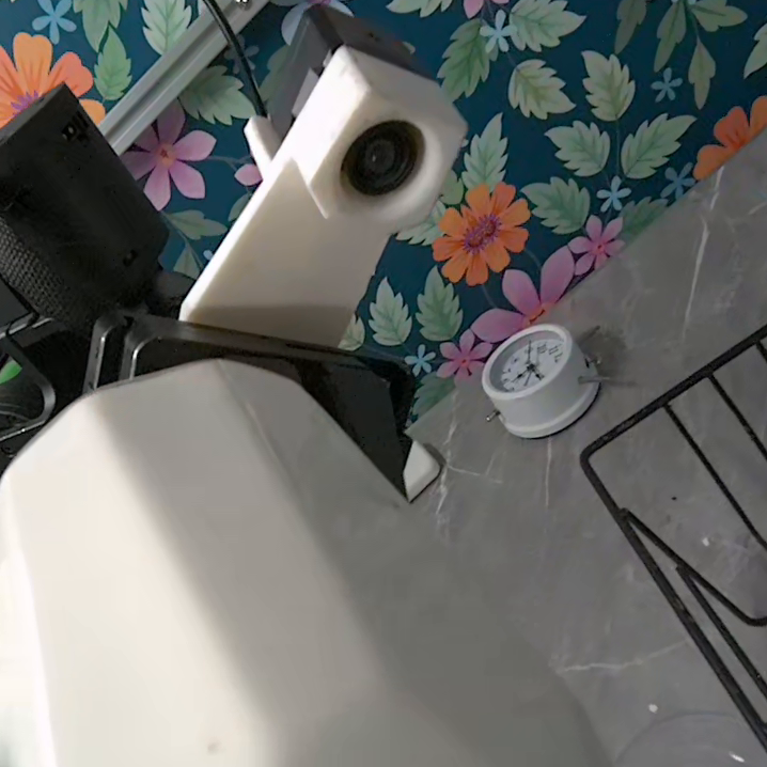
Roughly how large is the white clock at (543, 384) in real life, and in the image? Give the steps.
Actual span ~ 9.1 cm
Endpoints: (515, 333), (566, 427)
Span in the image = sqrt((566 - 515)**2 + (427 - 333)**2) = 107 px
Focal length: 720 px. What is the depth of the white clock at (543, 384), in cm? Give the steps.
Depth = focal length * actual span / span in the image = 720 * 9.1 / 107 = 61.2 cm
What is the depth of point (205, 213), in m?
0.705
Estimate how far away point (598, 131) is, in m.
0.716
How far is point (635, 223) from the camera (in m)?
0.760
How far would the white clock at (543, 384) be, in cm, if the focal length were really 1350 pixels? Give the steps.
Depth = focal length * actual span / span in the image = 1350 * 9.1 / 107 = 114.8 cm
